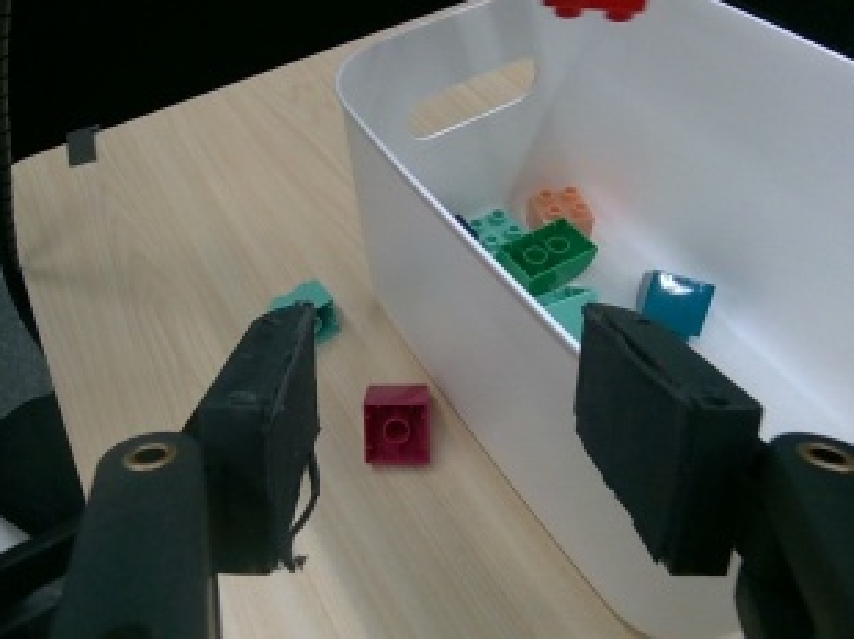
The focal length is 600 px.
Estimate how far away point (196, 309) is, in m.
0.367
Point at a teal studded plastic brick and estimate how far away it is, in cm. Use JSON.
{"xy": [544, 260], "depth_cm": 33.9}
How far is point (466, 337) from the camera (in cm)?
23.7
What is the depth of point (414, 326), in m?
0.302
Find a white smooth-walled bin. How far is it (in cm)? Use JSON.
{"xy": [775, 174], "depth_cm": 28.2}
